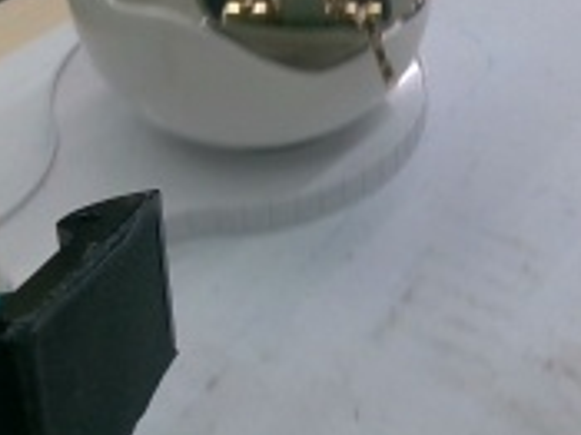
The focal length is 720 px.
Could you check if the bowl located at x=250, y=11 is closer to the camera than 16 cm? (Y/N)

N

